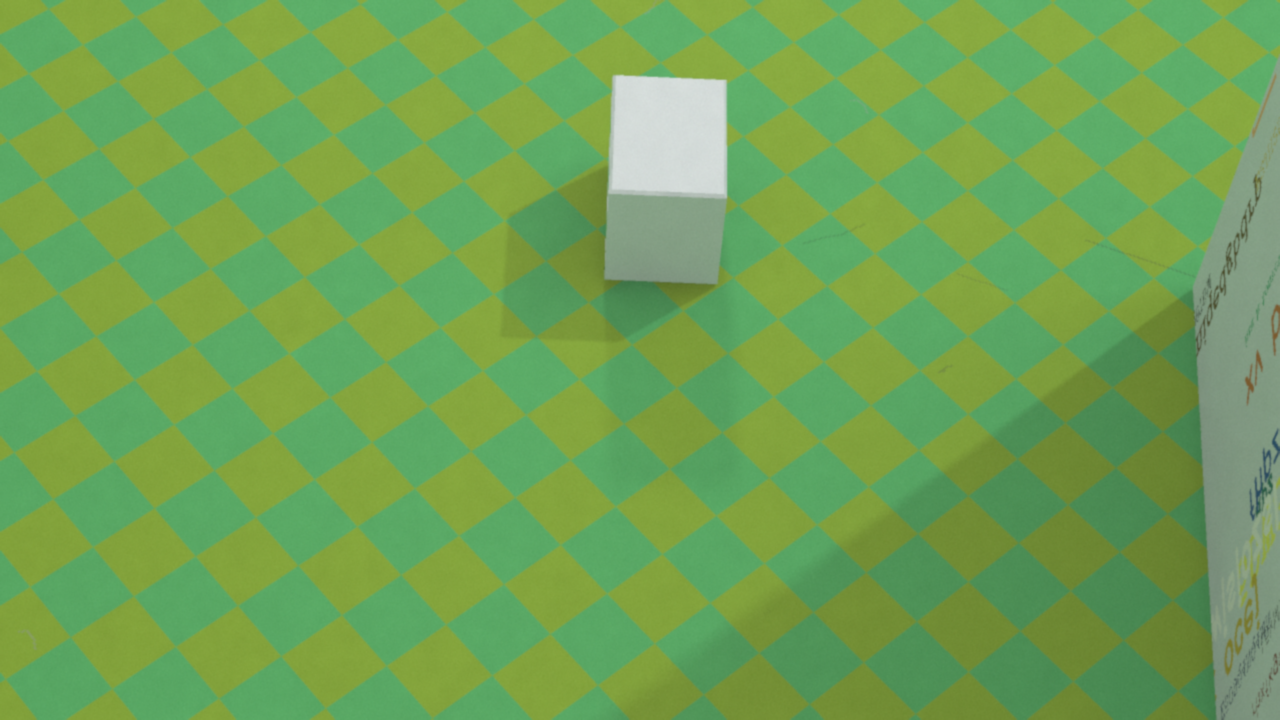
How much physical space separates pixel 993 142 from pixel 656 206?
12.5 cm

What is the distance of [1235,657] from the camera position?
2.006 ft

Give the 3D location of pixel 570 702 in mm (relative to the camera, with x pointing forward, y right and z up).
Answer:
(621, -18, -88)

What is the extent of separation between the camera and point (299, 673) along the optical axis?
62.3cm

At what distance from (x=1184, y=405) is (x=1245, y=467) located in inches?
2.57

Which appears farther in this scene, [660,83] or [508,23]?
[508,23]

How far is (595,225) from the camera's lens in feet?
2.343

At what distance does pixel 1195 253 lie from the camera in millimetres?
718

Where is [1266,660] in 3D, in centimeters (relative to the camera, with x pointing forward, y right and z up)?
(58.0, 15.0, -7.2)

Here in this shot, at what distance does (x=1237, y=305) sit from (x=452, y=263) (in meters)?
0.222

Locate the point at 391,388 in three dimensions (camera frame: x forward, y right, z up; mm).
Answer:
(676, -70, -8)

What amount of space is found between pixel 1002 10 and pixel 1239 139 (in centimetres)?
8.6

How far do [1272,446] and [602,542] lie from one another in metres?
0.177

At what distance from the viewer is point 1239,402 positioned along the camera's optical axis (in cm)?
63.5

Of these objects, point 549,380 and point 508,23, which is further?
point 508,23

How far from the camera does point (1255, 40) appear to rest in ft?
2.527

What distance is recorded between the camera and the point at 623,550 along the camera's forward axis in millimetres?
649

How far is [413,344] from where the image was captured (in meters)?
0.686

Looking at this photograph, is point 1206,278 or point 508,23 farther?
point 508,23

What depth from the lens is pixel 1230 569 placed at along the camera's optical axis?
24.66 inches

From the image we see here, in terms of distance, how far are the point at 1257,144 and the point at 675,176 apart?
0.517ft
